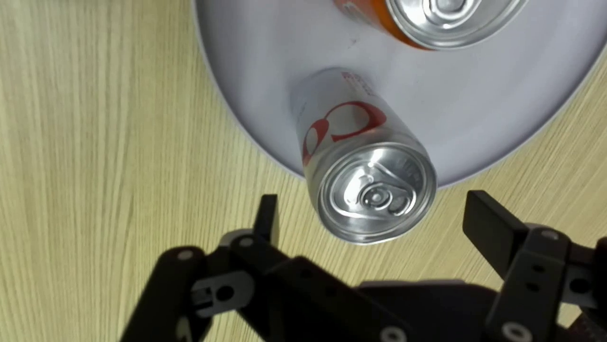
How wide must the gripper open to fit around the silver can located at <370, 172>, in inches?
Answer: 2.0
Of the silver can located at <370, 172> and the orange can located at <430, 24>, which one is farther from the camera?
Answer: silver can
